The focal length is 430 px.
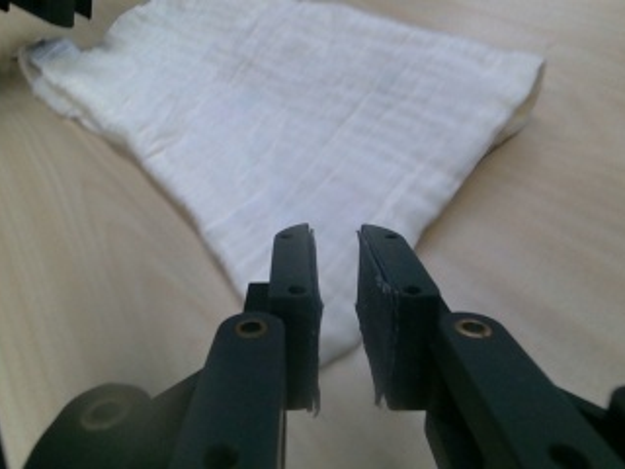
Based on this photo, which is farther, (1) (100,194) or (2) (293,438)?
(1) (100,194)

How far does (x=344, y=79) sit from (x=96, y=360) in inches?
6.48

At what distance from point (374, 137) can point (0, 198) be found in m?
0.21

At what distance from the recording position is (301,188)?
17.6cm

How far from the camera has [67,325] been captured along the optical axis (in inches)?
6.62

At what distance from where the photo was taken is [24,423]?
0.15 metres

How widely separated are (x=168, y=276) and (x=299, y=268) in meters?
0.11

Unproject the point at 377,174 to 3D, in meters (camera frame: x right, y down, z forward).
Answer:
(0.026, -0.024, 0.169)

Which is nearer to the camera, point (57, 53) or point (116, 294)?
point (116, 294)

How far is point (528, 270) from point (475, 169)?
0.05m

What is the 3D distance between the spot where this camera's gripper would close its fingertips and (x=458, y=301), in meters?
0.05

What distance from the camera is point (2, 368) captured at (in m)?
0.16

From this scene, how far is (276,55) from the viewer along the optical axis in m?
0.23

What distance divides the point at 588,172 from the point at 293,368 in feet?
0.46

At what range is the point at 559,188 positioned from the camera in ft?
0.51

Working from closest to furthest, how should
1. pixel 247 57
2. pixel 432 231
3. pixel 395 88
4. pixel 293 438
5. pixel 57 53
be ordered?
pixel 293 438 < pixel 432 231 < pixel 395 88 < pixel 247 57 < pixel 57 53

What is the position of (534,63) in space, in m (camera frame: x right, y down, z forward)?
(0.089, -0.069, 0.173)

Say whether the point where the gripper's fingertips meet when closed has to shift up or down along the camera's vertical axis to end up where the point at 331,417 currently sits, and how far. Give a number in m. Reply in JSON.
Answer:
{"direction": "down", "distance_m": 0.048}

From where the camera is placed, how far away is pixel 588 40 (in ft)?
0.65

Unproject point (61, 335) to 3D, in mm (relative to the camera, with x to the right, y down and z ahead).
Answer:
(-101, 40, 166)

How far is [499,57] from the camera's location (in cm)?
18.1

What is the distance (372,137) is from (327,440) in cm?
11.8

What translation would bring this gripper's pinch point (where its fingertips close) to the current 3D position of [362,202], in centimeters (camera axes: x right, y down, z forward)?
(1.4, -1.9, 5.1)

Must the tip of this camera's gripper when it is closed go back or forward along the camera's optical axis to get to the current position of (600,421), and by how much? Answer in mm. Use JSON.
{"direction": "back", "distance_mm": 54}

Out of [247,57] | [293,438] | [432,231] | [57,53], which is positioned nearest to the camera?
[293,438]

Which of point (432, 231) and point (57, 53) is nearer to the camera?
point (432, 231)

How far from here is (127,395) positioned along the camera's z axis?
2.26 inches
